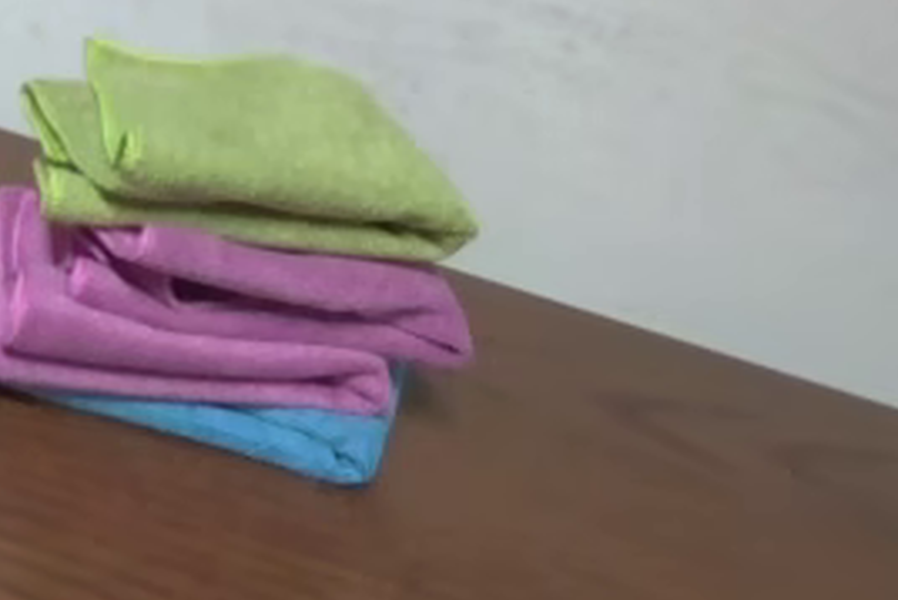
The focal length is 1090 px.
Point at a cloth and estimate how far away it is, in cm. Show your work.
Location: (246, 145)
Opposite edges: (38, 131), (435, 166)
Apparent size = sqrt((435 - 38)^2 + (166 - 131)^2) = 399 px
Actual size ≈ 14.9 cm
Depth = focal length * actual size / apparent size = 1090 * 14.9 / 399 = 40.7 cm
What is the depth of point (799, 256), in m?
0.63
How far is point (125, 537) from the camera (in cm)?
35.5
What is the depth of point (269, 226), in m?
0.39
